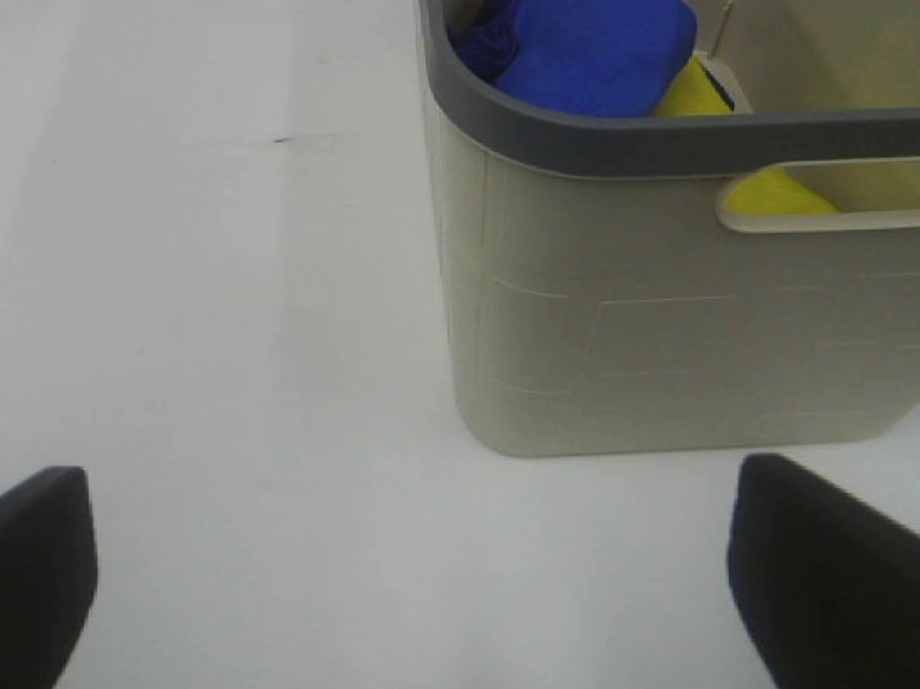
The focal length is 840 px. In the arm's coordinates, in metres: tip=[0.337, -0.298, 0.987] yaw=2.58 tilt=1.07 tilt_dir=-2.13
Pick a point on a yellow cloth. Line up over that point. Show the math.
Yellow cloth: pixel (701, 93)
Going straight down, the gripper lands: below the picture
Gap right in the picture: about 0.180 m
Gap up in the picture: about 0.356 m
Picture right, in the arm's axes = (cos(yaw), sin(yaw)) = (cos(2.58), sin(2.58)) = (-0.846, 0.533)
Picture up, in the arm's axes = (-sin(yaw), cos(yaw)) = (-0.533, -0.846)
Move = gap right * picture right + gap up * picture up = 0.180 * (-0.846, 0.533) + 0.356 * (-0.533, -0.846) = (-0.342, -0.205) m
Goal = tip + move = (0.337, -0.298) + (-0.342, -0.205) = (-0.005, -0.503) m
Length of the move = sqrt((-0.342)^2 + (-0.205)^2) = 0.399 m
Lined up to begin with (within 0.02 m)? 0.399 >= 0.02, so no
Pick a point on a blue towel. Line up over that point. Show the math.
Blue towel: pixel (585, 41)
Going straight down, the gripper lands: below the picture
Gap right in the picture: about 0.100 m
Gap up in the picture: about 0.333 m
Picture right, in the arm's axes = (cos(yaw), sin(yaw)) = (cos(2.58), sin(2.58)) = (-0.846, 0.533)
Picture up, in the arm's axes = (-sin(yaw), cos(yaw)) = (-0.533, -0.846)
Move = gap right * picture right + gap up * picture up = 0.100 * (-0.846, 0.533) + 0.333 * (-0.533, -0.846) = (-0.262, -0.228) m
Goal = tip + move = (0.337, -0.298) + (-0.262, -0.228) = (0.075, -0.526) m
Length of the move = sqrt((-0.262)^2 + (-0.228)^2) = 0.347 m
Lined up to begin with (within 0.02 m)? 0.347 >= 0.02, so no
